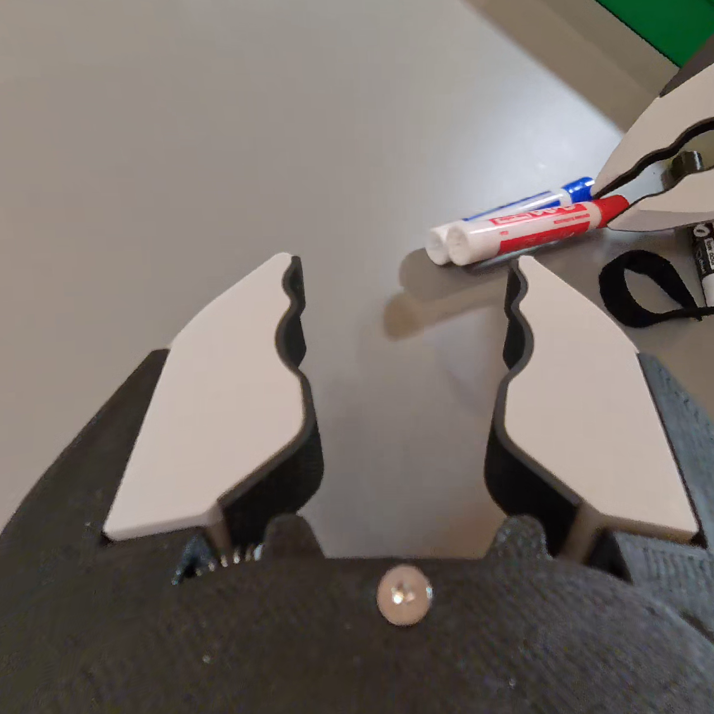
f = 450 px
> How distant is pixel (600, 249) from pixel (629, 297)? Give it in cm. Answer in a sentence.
Between pixel (629, 297) and pixel (600, 249), the distance is 4.5 cm.
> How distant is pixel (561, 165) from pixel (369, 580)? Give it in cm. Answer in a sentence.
Between pixel (369, 580) and pixel (561, 165), the distance is 28.5 cm.
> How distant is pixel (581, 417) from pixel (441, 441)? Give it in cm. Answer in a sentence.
Between pixel (441, 441) and pixel (581, 417), the distance is 12.1 cm.
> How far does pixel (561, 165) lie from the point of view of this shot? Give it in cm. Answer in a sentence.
As far as I can tell, pixel (561, 165) is 26.1 cm from the camera.
